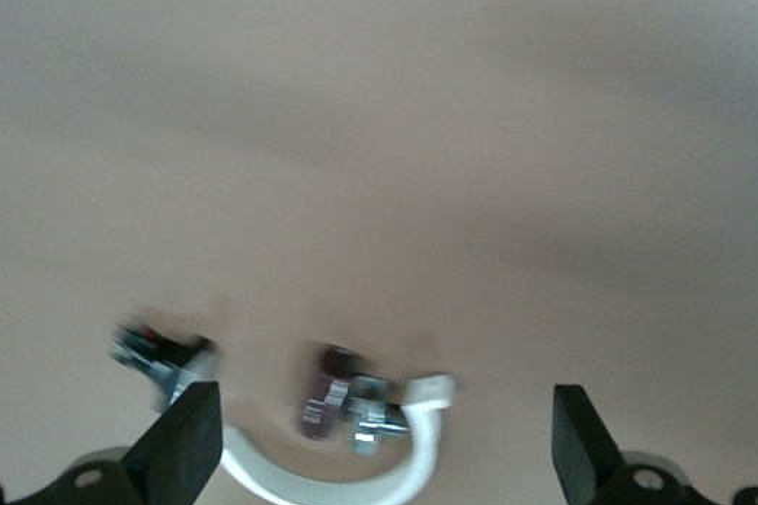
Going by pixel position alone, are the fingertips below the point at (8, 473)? no
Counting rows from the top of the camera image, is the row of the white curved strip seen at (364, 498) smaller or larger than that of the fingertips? larger
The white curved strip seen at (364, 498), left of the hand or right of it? left
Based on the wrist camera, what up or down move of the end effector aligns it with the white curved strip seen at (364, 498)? 0.182m down
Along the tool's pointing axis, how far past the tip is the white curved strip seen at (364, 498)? 0.242m
